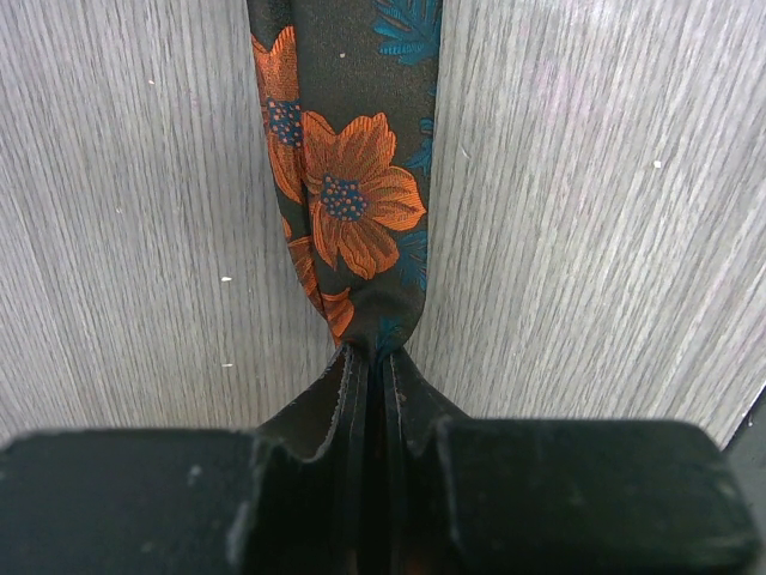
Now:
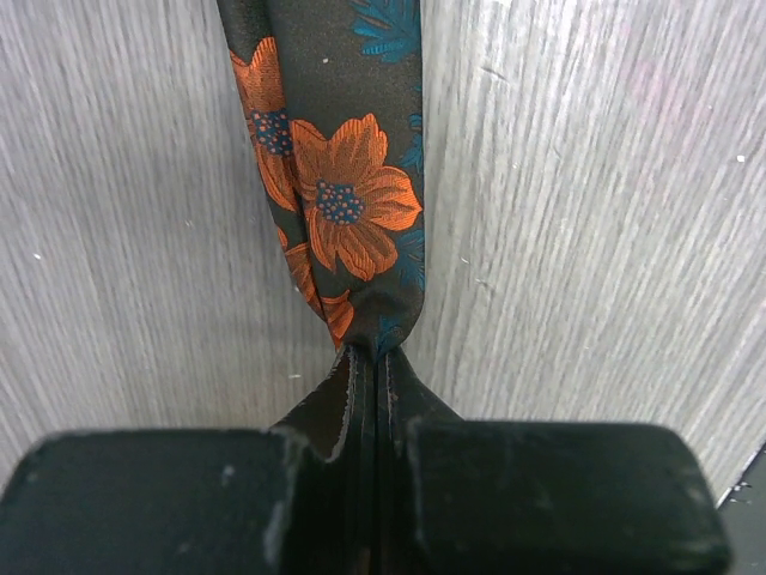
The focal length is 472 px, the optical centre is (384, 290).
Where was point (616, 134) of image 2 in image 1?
[525, 135]
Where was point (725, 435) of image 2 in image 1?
hidden
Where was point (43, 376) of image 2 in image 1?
out of view
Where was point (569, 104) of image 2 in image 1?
[473, 104]
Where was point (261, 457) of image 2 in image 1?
on the gripper
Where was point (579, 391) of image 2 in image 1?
[511, 398]
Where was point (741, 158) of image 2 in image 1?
[658, 164]
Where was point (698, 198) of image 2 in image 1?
[617, 204]
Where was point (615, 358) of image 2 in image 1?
[545, 367]
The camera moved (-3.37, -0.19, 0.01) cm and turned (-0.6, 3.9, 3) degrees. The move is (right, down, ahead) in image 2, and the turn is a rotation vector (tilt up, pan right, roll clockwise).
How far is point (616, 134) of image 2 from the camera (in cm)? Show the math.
Match in image 1: (525, 135)
Lens distortion: small
With the camera's turn undone = (525, 135) rotated by (0.6, -3.9, -3) degrees = (483, 126)
Disparity in x = 483 − 616 = -133 px
Pixels from centre = 483 − 384 = 99 px
Depth = (focal length × move right − pixels from centre × move ahead) ÷ disparity = (472 × (-3.37) − 99 × 0.01) ÷ (-133) = (-1590.64 − 0.99) ÷ (-133) = -1591.63 ÷ (-133) = 12.0 cm
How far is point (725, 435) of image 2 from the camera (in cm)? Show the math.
Match in image 1: hidden, so can't triangulate
Depth by eye ≈ 17.2 cm
